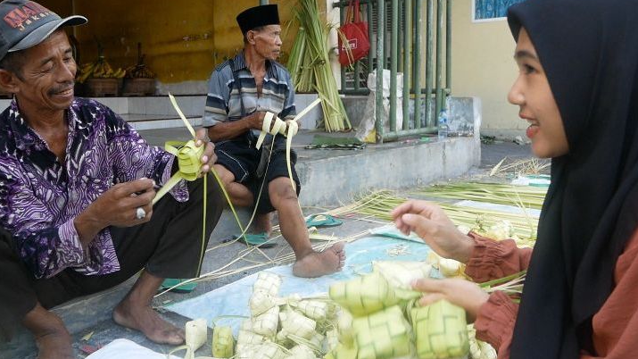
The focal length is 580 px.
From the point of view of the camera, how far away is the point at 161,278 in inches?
90.7

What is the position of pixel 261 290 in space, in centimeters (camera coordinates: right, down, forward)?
(-20, 39, 205)

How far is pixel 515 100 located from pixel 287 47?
231 inches

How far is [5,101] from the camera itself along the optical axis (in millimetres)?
7120

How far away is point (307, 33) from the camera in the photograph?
6.42 meters

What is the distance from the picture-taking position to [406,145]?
5355 mm

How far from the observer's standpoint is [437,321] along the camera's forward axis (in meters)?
1.38

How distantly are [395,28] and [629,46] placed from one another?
14.3ft

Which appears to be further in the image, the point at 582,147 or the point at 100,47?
the point at 100,47

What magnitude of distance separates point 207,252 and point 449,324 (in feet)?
6.55

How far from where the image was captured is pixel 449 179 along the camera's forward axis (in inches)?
232

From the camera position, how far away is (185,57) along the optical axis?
8313 millimetres

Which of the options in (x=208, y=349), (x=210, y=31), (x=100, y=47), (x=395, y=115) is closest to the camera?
(x=208, y=349)

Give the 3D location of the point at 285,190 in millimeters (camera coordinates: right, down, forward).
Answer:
(-171, 57, 3010)

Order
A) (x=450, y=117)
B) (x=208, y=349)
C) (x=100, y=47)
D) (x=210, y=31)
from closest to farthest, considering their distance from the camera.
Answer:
(x=208, y=349), (x=450, y=117), (x=210, y=31), (x=100, y=47)

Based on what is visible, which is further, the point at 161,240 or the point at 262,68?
the point at 262,68

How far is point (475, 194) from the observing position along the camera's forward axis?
4.61m

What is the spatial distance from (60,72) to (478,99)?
5216 millimetres

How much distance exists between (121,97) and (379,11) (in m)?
4.69

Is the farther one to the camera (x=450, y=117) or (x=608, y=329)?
(x=450, y=117)

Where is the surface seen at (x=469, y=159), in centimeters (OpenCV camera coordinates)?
(166, -22, 638)

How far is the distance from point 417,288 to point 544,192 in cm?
334

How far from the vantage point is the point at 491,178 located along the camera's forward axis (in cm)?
571
